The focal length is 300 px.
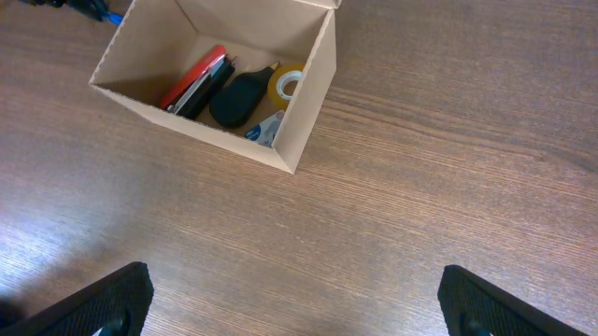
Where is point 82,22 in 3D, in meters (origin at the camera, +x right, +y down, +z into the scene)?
(-0.303, -0.205, 0.426)

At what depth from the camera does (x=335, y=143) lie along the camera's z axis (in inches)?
13.23

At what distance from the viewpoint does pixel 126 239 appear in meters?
0.348

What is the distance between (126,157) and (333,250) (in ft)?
0.891

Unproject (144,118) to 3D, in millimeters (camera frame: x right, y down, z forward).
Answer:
(-189, -61, 375)

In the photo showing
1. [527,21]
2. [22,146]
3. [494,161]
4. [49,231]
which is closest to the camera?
[494,161]

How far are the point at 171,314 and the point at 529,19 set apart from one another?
509mm

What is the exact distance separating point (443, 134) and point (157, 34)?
32.6 centimetres

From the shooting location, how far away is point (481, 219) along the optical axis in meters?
0.298

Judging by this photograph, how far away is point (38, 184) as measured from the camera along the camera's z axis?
381 mm

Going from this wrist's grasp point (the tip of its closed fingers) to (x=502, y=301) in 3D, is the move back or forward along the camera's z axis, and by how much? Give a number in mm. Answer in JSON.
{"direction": "back", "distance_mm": 26}

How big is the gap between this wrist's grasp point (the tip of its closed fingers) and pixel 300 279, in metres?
0.231

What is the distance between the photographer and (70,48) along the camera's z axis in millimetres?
420

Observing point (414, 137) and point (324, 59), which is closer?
point (324, 59)

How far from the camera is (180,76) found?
38.4 cm

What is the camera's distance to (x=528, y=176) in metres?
0.300

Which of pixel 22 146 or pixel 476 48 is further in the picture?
pixel 22 146

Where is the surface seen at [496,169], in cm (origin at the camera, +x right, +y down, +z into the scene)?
(20.3, 0.3, 30.6)

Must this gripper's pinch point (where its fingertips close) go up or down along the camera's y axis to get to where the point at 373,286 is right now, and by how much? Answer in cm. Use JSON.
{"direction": "down", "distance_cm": 8.3}

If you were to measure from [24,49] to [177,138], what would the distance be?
28.9cm

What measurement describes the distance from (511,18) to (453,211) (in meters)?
0.231

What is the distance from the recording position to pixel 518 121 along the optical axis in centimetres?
31.2

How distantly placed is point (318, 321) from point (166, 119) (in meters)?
0.250

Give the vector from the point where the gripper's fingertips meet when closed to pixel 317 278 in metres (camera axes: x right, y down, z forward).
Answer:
(0.022, 0.079, 0.214)

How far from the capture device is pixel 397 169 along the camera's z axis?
0.320m

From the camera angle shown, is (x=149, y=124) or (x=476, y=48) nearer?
(x=476, y=48)

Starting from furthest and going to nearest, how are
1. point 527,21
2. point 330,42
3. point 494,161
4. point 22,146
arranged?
point 22,146
point 527,21
point 494,161
point 330,42
